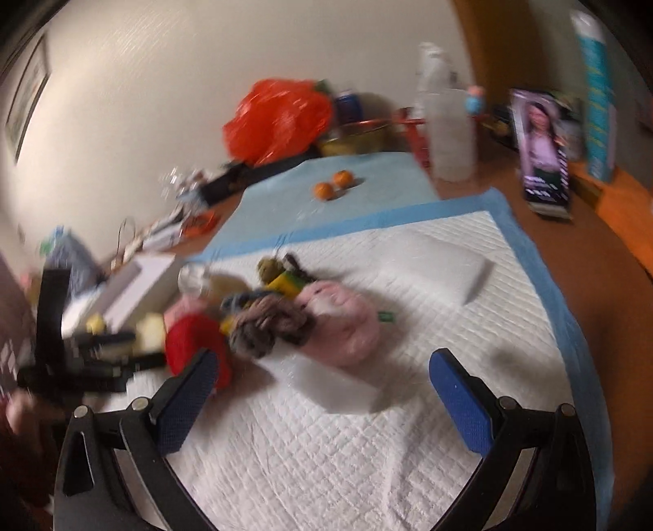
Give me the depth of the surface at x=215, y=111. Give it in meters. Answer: 0.655 m
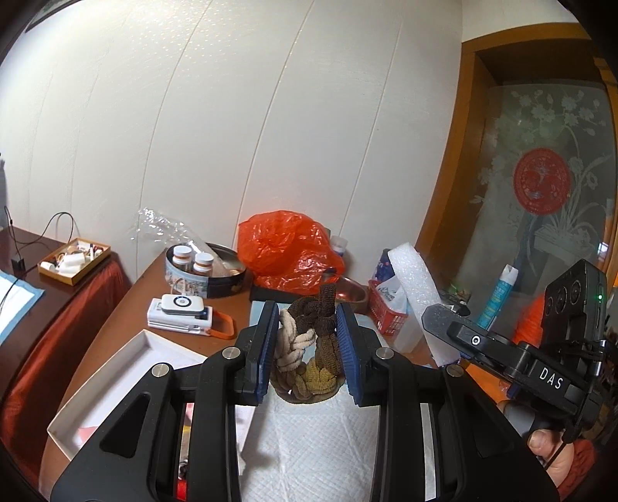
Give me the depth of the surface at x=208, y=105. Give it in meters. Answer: 0.654 m
